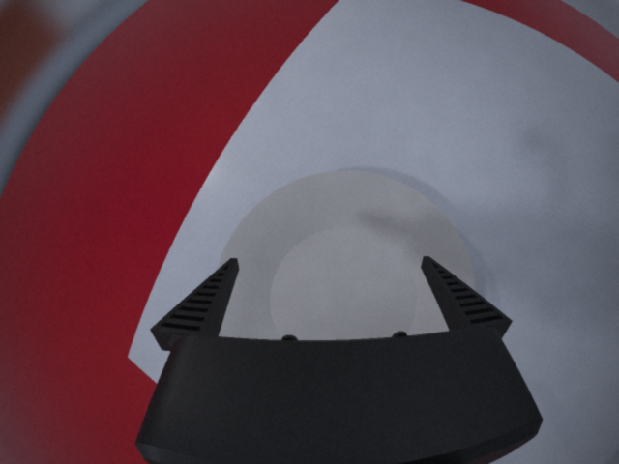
how about the plate at x=339, y=261, is it farther than 10 inches from the camera Answer: No.
Need the closer of the spot at pixel x=112, y=92 and the spot at pixel x=610, y=251 to the camera. Answer: The spot at pixel x=610, y=251.
Find the real distance, not the image one, between the spot at pixel x=348, y=217 and the plate at x=339, y=261. Answer: 1.4 inches.
Please report the distance between the lens and the spot at pixel x=348, y=217. Answer: 8.6 inches.
